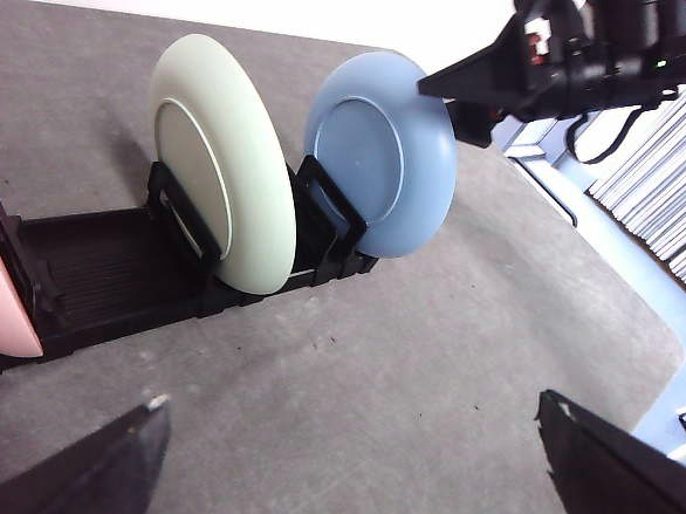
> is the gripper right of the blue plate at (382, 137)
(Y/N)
N.
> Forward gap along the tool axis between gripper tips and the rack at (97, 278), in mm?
Around 296 mm to go.
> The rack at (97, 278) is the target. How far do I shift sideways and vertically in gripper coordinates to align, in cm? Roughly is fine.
It's 21 cm left and 8 cm down in the gripper's frame.
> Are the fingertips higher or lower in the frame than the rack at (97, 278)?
In the frame, the fingertips appear lower than the rack at (97, 278).
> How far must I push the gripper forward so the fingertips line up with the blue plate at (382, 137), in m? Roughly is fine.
Around 0.40 m to go.
